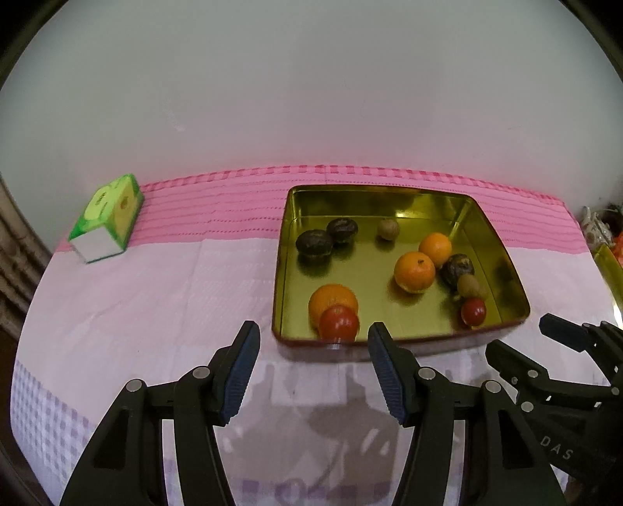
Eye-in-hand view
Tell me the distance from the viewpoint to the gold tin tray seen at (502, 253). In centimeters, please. 19.7 cm
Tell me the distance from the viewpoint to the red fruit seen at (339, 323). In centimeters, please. 15.5 cm
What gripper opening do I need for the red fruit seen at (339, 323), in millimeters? 28 mm
